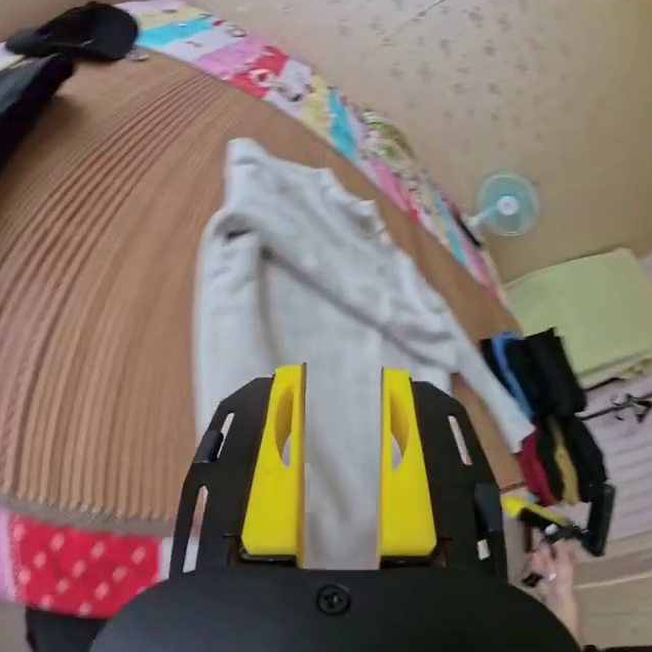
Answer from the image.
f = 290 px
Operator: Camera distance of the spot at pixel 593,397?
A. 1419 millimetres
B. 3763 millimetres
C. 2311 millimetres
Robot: A
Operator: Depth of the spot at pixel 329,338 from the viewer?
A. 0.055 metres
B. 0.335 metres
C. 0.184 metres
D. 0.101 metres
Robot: B
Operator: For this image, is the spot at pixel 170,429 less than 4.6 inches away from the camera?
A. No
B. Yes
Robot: A
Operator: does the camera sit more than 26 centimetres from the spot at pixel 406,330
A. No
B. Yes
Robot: B
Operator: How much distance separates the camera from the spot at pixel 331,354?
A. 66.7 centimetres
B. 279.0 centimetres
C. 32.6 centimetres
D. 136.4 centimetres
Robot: C
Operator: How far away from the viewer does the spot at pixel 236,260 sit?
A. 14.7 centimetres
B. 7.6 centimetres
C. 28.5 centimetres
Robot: C
